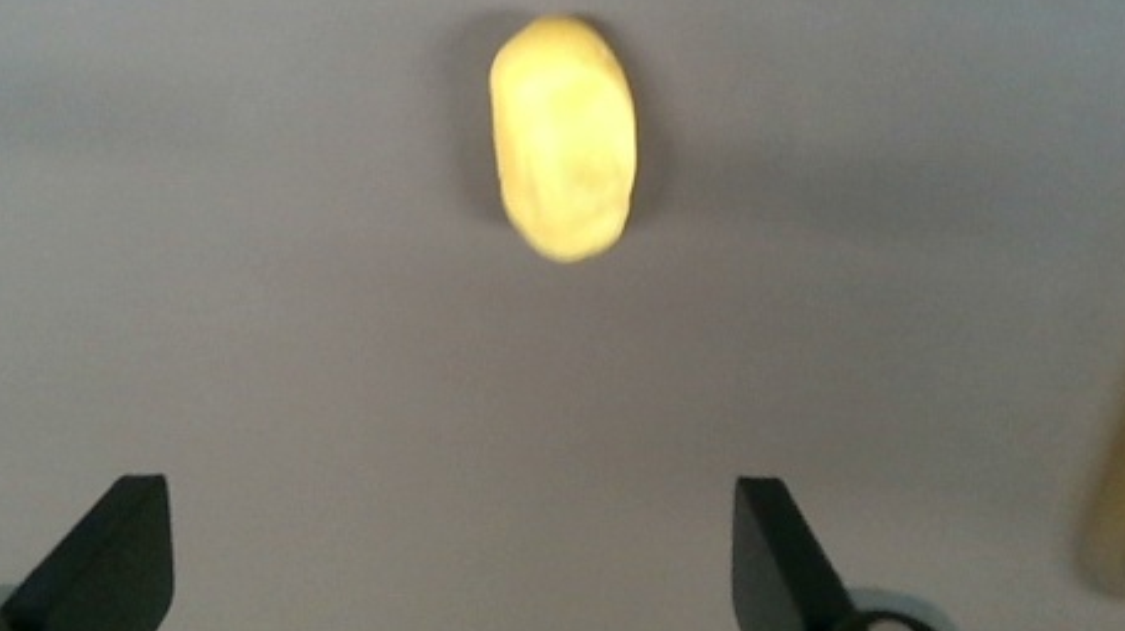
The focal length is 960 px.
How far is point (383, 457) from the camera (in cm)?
44.7
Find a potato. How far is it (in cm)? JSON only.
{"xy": [561, 134], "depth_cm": 34.1}
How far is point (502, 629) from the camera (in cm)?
47.7
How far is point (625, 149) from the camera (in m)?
0.349
